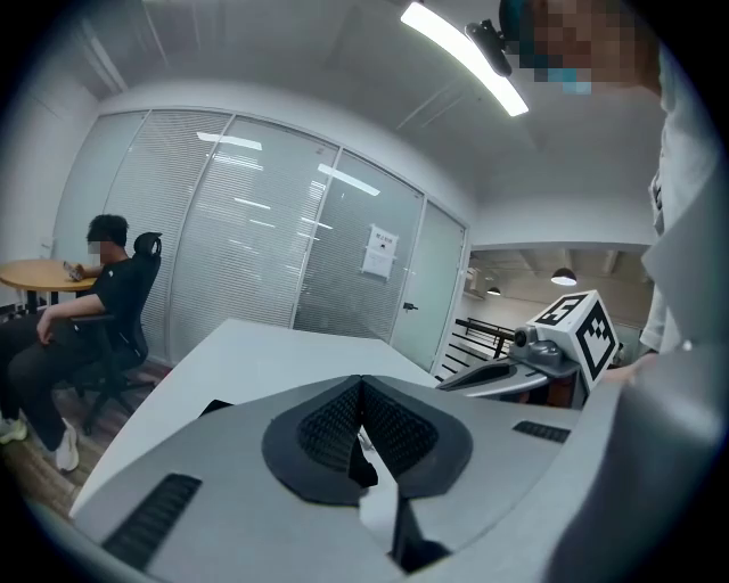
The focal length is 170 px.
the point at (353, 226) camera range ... 1542 mm
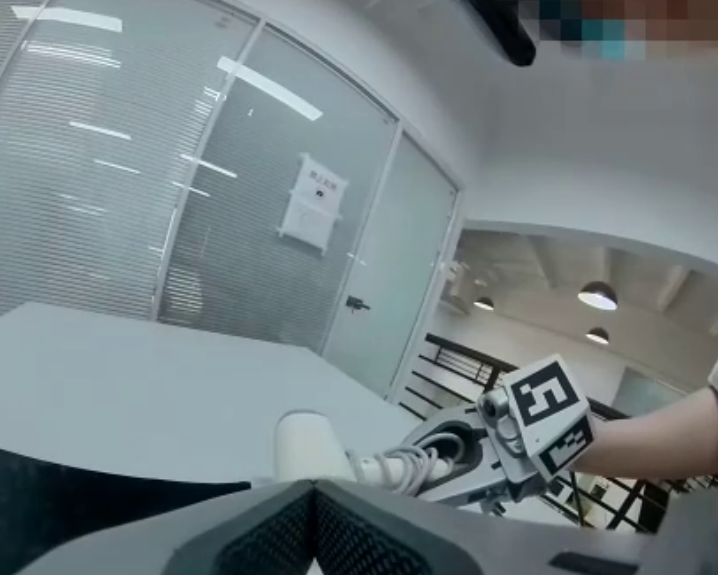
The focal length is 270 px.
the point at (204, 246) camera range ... 1180 mm
